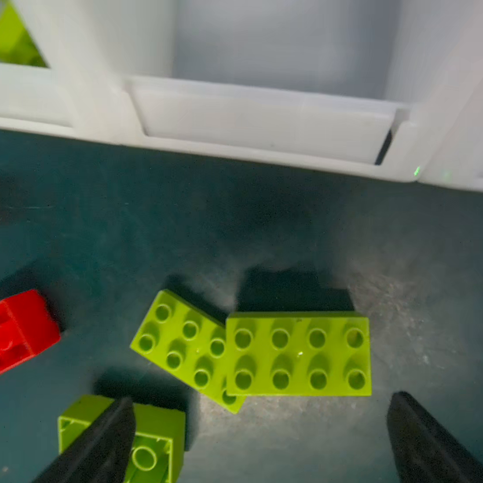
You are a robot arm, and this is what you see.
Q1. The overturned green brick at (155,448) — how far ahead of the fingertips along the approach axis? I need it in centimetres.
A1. 3.1 cm.

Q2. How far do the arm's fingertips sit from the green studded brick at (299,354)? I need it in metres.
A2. 0.040 m.

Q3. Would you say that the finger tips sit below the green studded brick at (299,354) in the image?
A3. Yes.

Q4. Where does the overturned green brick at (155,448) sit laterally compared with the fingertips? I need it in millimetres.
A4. 48 mm left.

